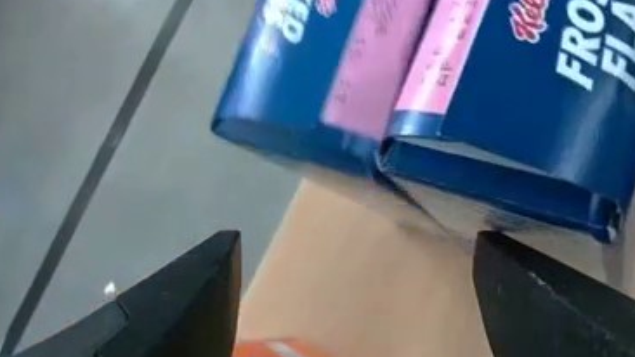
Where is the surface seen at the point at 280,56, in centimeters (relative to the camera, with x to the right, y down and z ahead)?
(-0.7, -2.4, 10.9)

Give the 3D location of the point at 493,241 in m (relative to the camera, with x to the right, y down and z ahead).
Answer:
(0.031, 0.011, 0.099)

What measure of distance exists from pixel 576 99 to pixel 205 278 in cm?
6.0

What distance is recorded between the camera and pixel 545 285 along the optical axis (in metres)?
0.081

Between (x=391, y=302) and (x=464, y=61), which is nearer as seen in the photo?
(x=464, y=61)

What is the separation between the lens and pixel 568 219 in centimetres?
8.3

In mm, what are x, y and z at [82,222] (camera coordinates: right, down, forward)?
(-746, 140, 1778)

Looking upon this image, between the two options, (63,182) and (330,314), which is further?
(63,182)

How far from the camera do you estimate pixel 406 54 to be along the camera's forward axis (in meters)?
0.099

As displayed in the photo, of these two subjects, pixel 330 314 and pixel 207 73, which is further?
pixel 207 73

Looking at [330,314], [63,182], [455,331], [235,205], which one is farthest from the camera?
[63,182]

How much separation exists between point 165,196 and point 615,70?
1.632 m

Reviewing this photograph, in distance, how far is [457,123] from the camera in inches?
3.33

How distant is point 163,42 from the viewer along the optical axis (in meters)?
1.792

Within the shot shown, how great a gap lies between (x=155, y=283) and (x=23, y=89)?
2.317 metres

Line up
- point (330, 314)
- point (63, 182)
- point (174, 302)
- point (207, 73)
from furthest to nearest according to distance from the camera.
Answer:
point (63, 182), point (207, 73), point (330, 314), point (174, 302)

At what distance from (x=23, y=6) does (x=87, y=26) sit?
1.514ft

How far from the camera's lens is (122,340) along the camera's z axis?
0.212ft

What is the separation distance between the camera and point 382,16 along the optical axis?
0.102 m

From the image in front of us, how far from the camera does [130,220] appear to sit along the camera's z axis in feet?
5.502

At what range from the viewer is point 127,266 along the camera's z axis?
5.394ft
